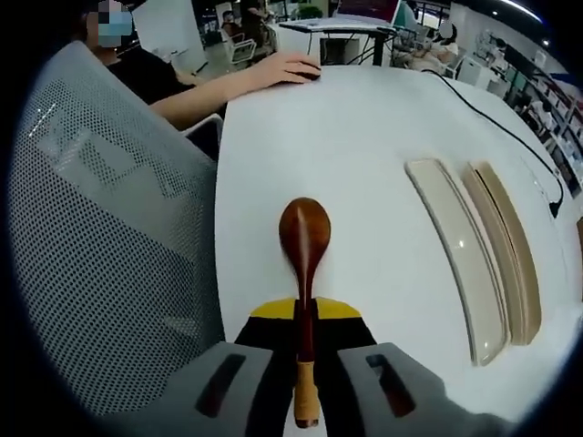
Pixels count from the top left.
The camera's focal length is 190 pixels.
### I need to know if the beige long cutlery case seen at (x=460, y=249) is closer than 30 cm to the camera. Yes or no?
yes

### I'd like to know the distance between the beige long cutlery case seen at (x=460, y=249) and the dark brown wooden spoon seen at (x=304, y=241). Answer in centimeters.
14.9

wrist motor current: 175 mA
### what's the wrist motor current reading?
the wrist motor current is 175 mA.

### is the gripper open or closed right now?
closed on the spoon

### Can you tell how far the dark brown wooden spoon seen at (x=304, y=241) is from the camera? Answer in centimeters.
13.3

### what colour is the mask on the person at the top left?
light blue

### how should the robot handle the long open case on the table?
grip it gently by its long sides and keep it level so it doesn't tip or get squeezed out of shape.

